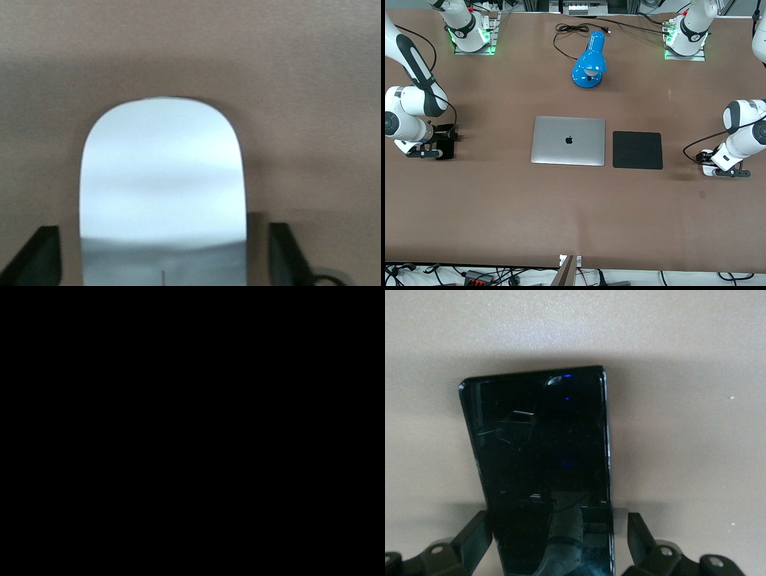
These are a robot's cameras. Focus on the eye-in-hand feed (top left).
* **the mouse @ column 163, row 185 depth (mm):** 143
